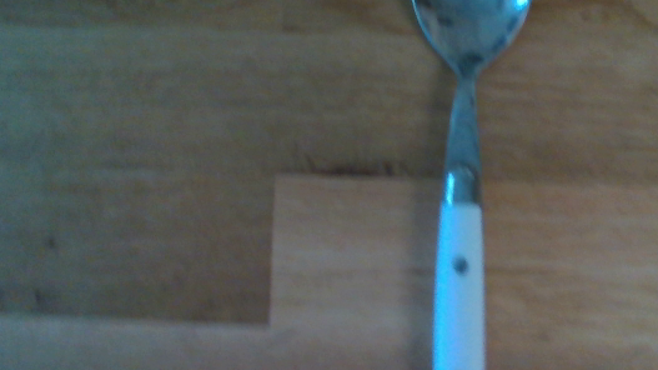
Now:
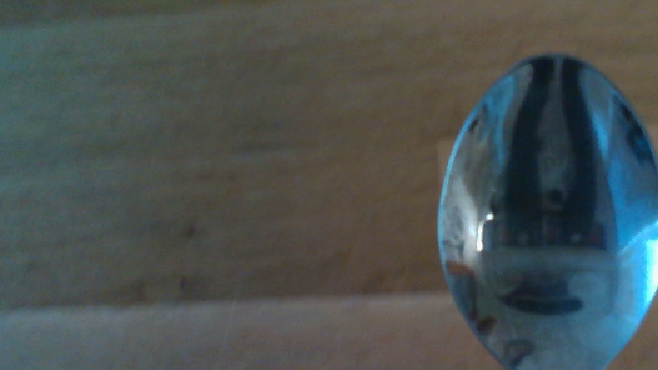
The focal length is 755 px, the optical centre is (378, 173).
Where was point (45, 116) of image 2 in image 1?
out of view
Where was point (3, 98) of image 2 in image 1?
out of view
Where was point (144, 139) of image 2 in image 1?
[25, 151]
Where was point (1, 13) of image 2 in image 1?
out of view
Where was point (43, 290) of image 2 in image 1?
out of view
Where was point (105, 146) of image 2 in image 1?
out of view
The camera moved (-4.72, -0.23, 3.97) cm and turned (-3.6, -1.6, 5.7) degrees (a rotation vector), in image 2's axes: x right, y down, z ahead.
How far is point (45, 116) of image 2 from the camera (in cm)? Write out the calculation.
Match in image 1: out of view, so can't triangulate
Depth by eye ≈ 24.6 cm
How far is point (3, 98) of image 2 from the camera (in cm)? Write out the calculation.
Match in image 1: out of view, so can't triangulate
Depth by eye ≈ 24.8 cm
